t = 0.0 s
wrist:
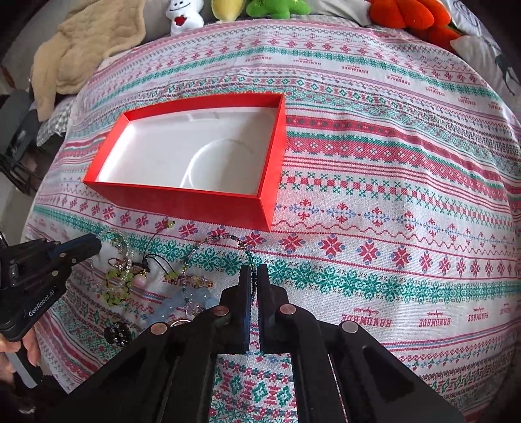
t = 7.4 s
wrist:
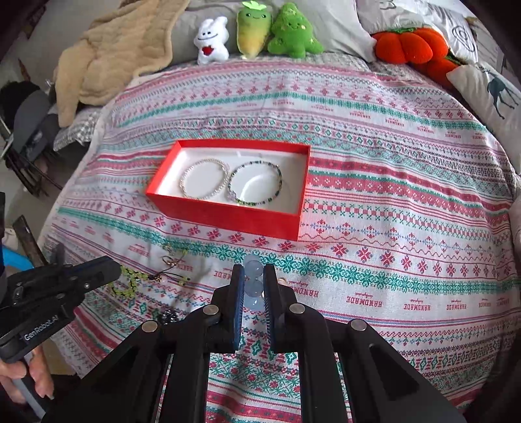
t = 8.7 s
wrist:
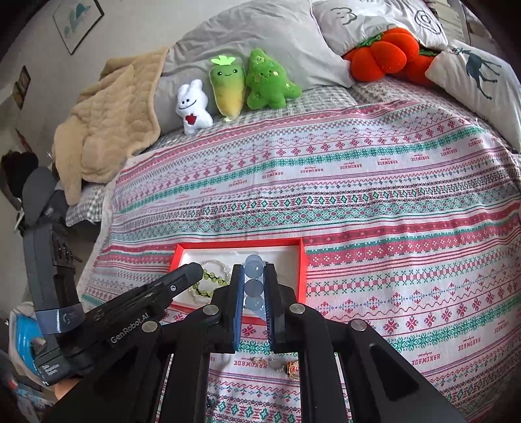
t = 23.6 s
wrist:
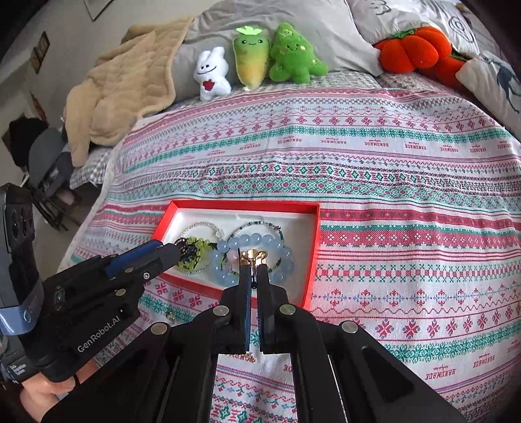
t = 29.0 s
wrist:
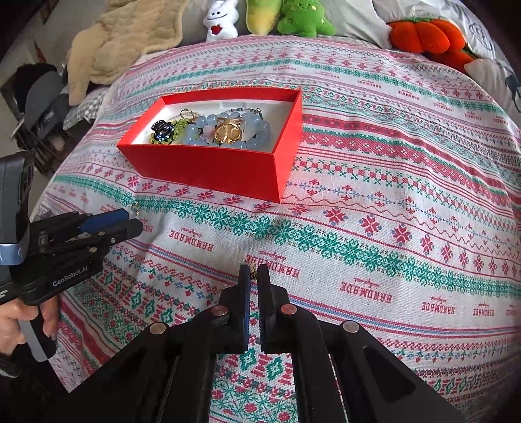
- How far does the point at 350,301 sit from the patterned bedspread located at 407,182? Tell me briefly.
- About 12.2 centimetres.
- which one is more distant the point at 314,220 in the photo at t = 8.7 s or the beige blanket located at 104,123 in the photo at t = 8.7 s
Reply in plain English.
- The beige blanket located at 104,123 in the photo at t = 8.7 s, by depth.
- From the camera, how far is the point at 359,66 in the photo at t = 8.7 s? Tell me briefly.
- Close to 46.8 centimetres.
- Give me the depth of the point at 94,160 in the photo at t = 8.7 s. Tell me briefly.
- That's 73.8 centimetres.
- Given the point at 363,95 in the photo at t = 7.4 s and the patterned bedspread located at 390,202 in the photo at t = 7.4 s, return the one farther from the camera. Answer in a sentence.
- The point at 363,95 in the photo at t = 7.4 s is deeper.
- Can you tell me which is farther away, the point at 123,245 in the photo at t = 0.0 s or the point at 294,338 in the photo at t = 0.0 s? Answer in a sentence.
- The farther one is the point at 123,245 in the photo at t = 0.0 s.
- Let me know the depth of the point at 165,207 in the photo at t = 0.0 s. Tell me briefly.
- About 15.4 centimetres.
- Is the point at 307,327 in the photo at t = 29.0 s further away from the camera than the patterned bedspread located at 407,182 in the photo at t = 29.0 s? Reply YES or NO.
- NO
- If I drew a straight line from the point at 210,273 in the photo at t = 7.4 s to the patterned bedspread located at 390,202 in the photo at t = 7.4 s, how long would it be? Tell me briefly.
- They're about 23.9 centimetres apart.
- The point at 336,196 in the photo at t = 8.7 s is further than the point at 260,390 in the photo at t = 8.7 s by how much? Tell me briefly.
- It's 12.7 centimetres farther away.
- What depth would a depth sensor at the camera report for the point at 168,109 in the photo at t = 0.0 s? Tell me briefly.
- It's about 16.5 centimetres away.
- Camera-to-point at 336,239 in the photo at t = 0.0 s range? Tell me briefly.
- Around 13.6 centimetres.
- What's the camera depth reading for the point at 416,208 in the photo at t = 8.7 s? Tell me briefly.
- Around 23.2 centimetres.
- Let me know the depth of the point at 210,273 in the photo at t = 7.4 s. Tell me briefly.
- I'd estimate 21.4 centimetres.
